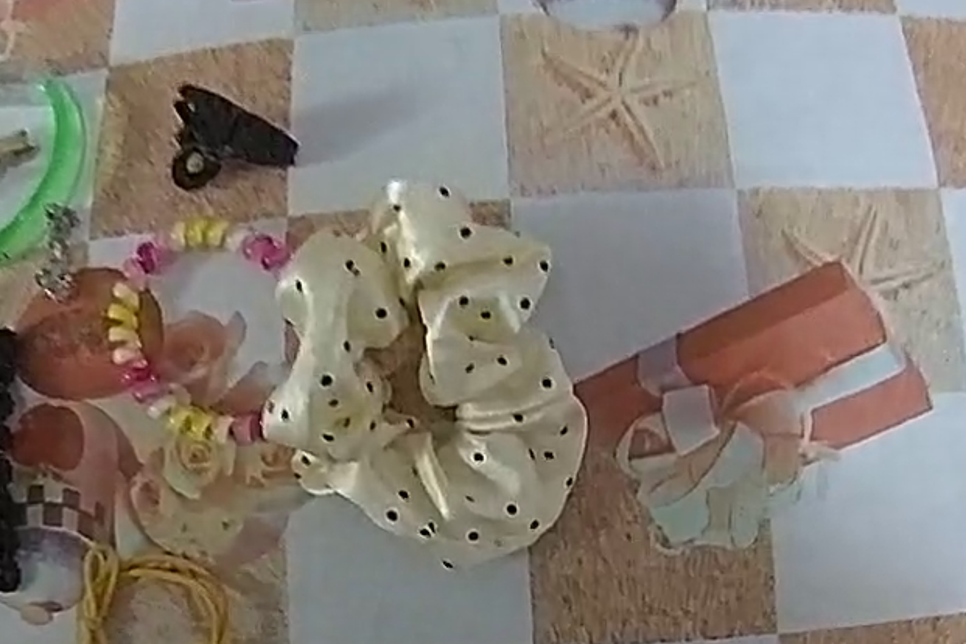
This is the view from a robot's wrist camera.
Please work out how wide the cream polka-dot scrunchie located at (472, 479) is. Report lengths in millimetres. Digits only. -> 90
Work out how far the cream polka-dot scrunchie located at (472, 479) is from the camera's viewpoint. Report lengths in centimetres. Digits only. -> 24
